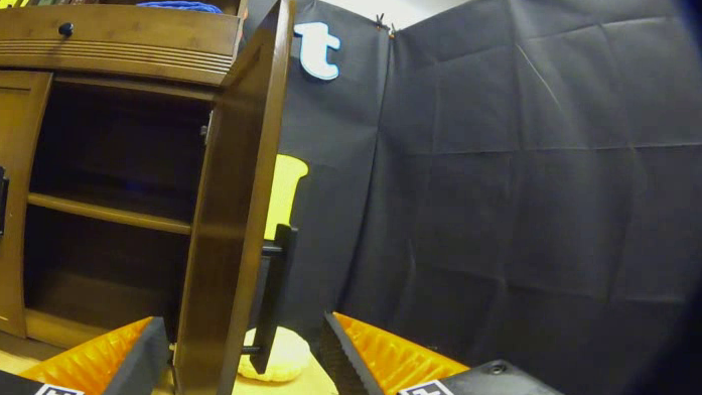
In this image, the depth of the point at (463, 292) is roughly 82.3cm.
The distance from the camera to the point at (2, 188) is 25.5cm.
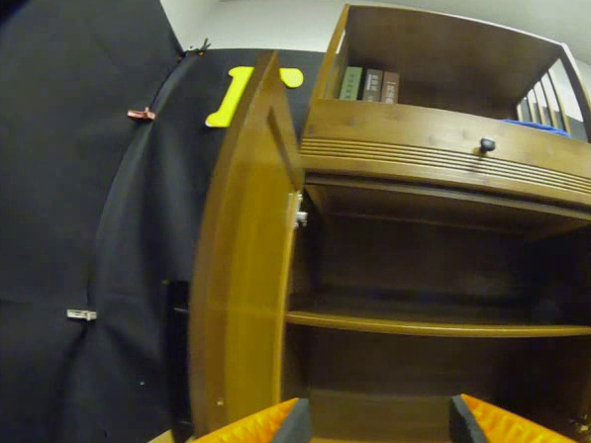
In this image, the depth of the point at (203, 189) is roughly 95.9cm.
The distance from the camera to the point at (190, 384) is 14.7cm.
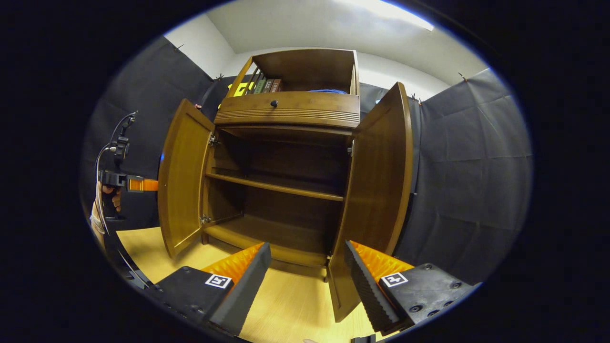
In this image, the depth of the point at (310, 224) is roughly 83.3cm.
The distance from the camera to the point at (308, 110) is 46.6cm.
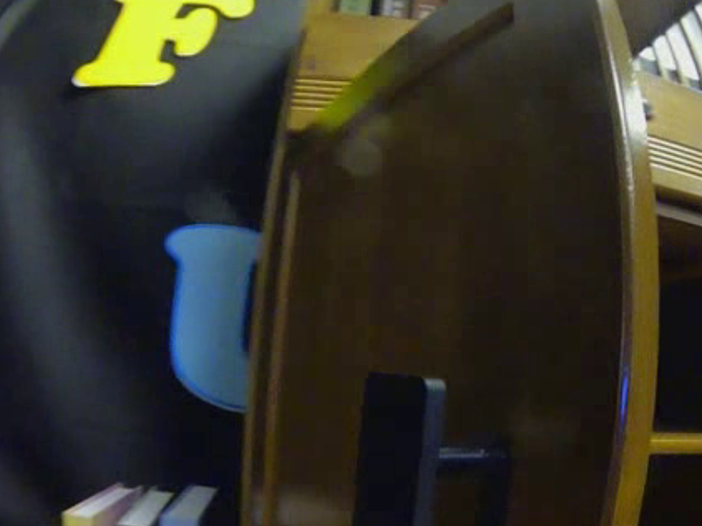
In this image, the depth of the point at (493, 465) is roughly 13.9cm.
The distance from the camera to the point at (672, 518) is 56.1cm.
